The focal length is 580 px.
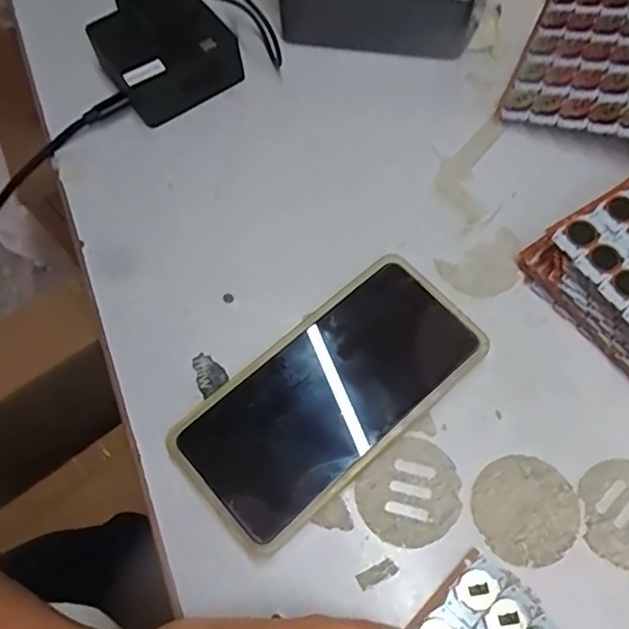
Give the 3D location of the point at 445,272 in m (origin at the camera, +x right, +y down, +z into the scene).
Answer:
(0.080, -0.025, 0.349)

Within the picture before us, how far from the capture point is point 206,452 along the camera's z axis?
300 mm

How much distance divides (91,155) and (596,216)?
0.315 meters

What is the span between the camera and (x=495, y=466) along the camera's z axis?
0.300m

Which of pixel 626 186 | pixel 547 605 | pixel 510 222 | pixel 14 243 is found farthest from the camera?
pixel 14 243

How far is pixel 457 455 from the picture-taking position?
301 millimetres

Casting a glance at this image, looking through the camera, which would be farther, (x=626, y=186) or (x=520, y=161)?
(x=520, y=161)

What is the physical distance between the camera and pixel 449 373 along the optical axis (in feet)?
1.015

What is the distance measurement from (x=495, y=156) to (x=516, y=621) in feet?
0.914

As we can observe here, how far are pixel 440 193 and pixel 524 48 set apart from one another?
0.143m

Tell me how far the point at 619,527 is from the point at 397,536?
113 mm

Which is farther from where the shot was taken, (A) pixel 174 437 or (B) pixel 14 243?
(B) pixel 14 243

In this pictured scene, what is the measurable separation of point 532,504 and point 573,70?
291 millimetres

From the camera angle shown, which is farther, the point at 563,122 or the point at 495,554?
the point at 563,122

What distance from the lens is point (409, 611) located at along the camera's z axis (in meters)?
0.271

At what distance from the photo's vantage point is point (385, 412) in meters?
0.301

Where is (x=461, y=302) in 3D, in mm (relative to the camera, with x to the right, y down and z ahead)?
(88, -7, 341)

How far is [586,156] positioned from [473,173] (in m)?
0.076

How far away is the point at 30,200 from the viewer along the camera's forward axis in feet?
2.851

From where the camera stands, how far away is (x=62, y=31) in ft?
2.158

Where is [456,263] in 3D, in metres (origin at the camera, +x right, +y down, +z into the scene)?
(0.088, -0.031, 0.352)

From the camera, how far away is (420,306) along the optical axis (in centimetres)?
32.5

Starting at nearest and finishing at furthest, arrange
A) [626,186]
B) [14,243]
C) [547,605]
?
[547,605]
[626,186]
[14,243]
